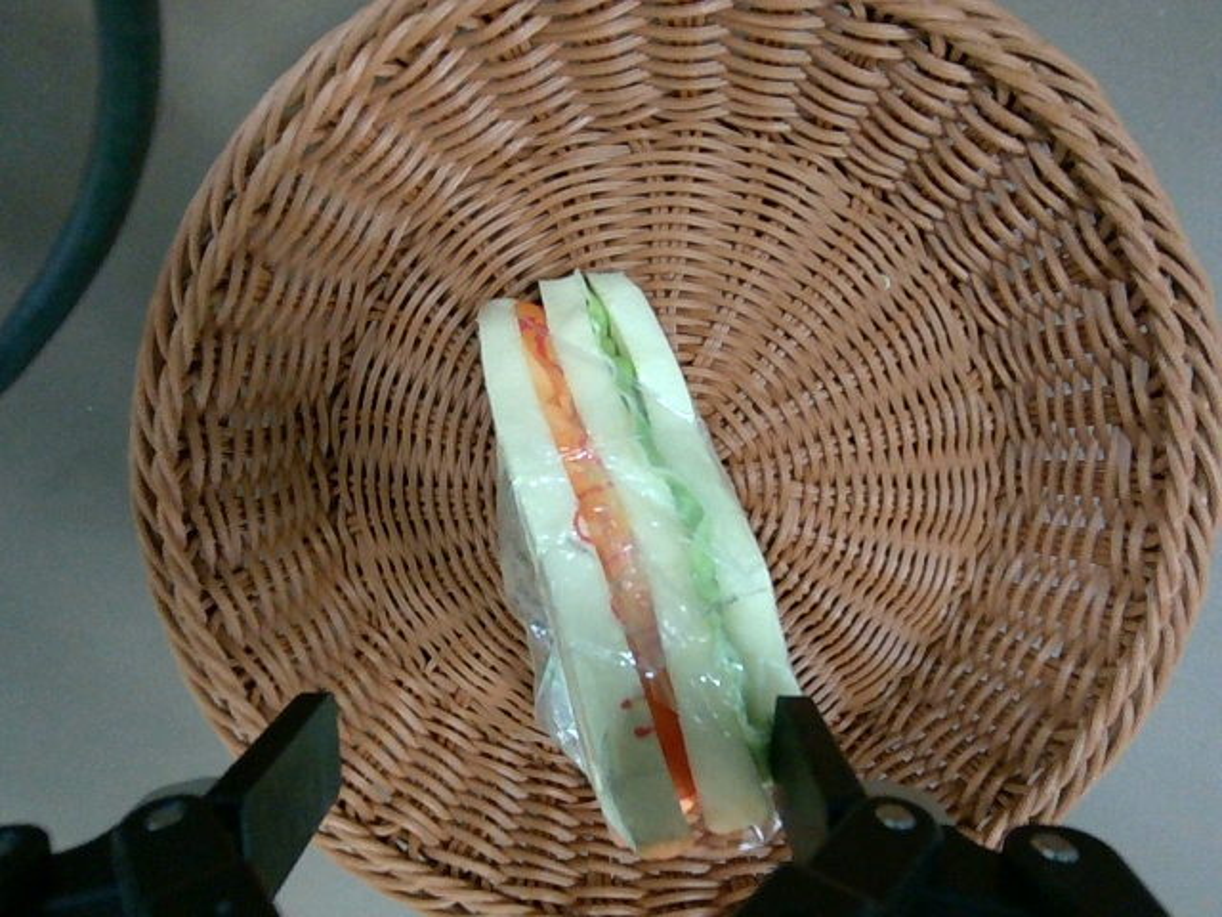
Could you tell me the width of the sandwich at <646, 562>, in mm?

I'd put it at 48 mm.

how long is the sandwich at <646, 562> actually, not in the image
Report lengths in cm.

It comes to about 14 cm.

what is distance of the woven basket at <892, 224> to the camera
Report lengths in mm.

I'd estimate 225 mm.

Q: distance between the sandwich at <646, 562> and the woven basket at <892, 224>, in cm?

Roughly 14 cm in a straight line.

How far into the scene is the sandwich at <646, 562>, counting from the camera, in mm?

I'd estimate 156 mm.

